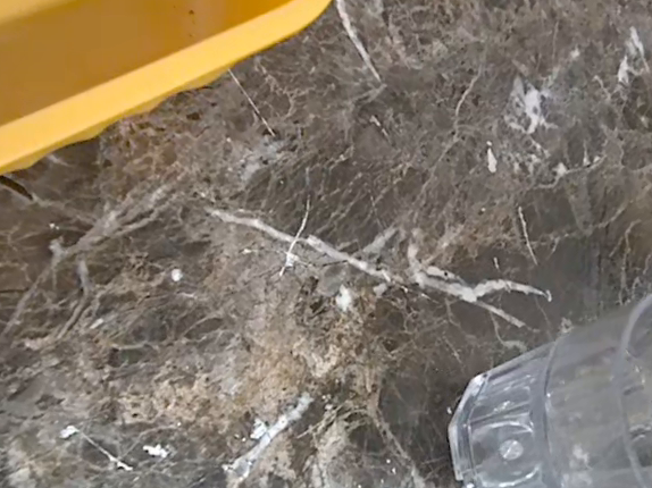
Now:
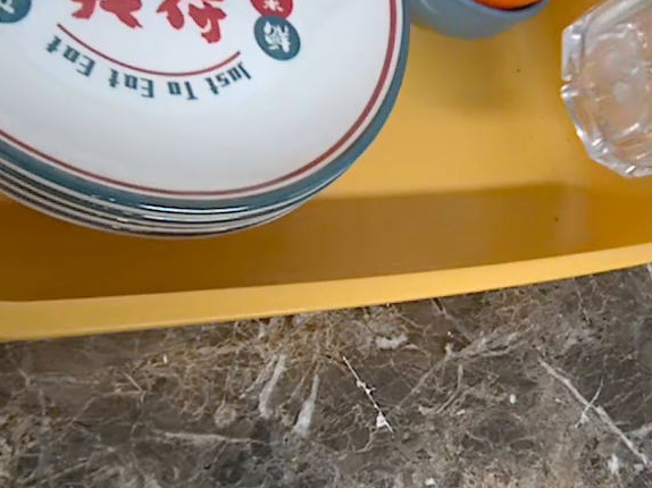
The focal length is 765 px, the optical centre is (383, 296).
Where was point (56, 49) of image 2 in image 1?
out of view
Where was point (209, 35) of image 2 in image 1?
out of view
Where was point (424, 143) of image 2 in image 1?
out of view
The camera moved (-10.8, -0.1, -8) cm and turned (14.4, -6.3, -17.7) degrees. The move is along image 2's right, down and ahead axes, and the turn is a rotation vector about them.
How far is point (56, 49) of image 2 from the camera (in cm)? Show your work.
Match in image 1: out of view, so can't triangulate
Depth by eye ~ 24.2 cm
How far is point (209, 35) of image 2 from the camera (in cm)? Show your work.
Match in image 1: out of view, so can't triangulate
Depth by eye ~ 27.4 cm
